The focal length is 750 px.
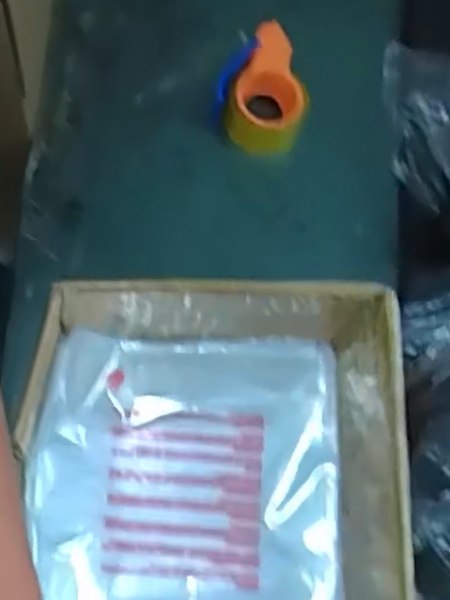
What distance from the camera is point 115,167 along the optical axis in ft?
3.01

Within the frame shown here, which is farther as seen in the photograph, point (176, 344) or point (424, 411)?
point (176, 344)

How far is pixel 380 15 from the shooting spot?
3.553 feet

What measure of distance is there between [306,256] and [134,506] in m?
0.35

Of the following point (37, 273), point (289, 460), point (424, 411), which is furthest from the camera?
point (37, 273)

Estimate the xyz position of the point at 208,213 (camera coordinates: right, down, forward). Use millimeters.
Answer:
(-23, -100, 905)

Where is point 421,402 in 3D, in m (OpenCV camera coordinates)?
(0.171, 0.093, 0.678)

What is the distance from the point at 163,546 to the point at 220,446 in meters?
0.12

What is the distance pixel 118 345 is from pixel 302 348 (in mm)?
190

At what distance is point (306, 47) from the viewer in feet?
3.61

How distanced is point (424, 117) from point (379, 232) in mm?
152

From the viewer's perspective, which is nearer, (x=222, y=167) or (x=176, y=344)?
(x=176, y=344)

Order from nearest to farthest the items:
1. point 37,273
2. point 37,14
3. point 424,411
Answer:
1. point 424,411
2. point 37,273
3. point 37,14

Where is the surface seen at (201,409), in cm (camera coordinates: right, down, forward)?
(-2.6, 11.4, 76.2)

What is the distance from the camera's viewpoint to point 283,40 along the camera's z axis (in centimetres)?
91.9

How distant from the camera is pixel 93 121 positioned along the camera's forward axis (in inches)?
37.92

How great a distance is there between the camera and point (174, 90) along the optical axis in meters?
0.96

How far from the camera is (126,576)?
27.57 inches

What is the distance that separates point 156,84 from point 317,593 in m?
0.64

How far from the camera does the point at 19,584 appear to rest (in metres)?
0.34

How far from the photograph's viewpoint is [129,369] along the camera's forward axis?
76.4 cm

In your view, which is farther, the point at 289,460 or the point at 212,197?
the point at 212,197

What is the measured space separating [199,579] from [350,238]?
42.1 centimetres
